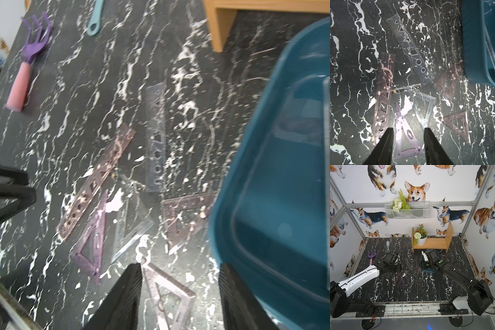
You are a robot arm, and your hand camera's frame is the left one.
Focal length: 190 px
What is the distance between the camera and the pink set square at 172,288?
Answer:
Approximately 236 mm
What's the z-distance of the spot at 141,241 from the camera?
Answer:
Approximately 265 mm
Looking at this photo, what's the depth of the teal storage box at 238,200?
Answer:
Approximately 214 mm
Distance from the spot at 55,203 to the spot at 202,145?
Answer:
Approximately 281 mm
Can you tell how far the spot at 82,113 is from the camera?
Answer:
Approximately 365 mm
